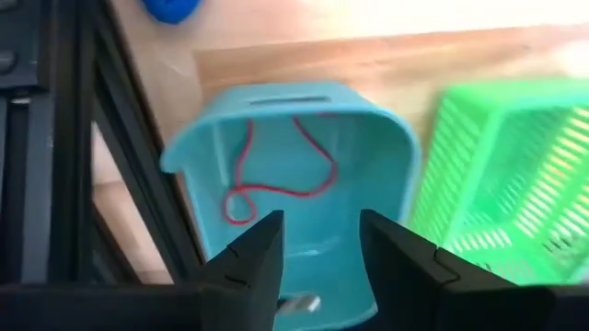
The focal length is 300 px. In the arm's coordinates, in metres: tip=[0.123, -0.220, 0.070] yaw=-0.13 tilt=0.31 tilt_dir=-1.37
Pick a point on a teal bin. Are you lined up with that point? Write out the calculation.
Teal bin: pixel (207, 151)
Where the gripper would land: (300, 120)
Gap right in the picture: about -0.052 m
Gap up in the picture: about -0.008 m
Picture right, in the arm's axes = (cos(yaw), sin(yaw)) = (cos(-0.13), sin(-0.13)) = (0.992, -0.130)
Picture up, in the arm's axes = (-sin(yaw), cos(yaw)) = (0.130, 0.992)
Move = gap right * picture right + gap up * picture up = -0.052 * (0.992, -0.130) + (-0.008) * (0.130, 0.992) = (-0.053, -0.001) m
New position = tip + move = (0.123, -0.220) + (-0.053, -0.001) = (0.070, -0.221) m
Length of the move = sqrt((-0.053)^2 + (-0.001)^2) = 0.053 m
Lined up (within 0.02 m)? 0.053 >= 0.02, so no
